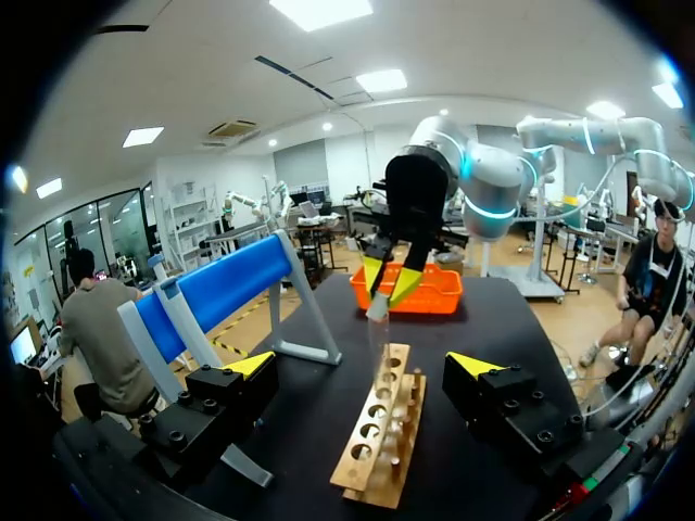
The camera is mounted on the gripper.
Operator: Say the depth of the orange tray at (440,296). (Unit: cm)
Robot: 54.5 cm
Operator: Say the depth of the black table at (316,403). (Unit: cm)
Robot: 34.9 cm
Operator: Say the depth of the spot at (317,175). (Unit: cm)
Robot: 557.9 cm
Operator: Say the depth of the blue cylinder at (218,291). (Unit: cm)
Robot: 24.5 cm
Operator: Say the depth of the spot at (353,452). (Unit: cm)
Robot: 19.0 cm
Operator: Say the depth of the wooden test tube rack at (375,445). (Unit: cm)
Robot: 19.4 cm
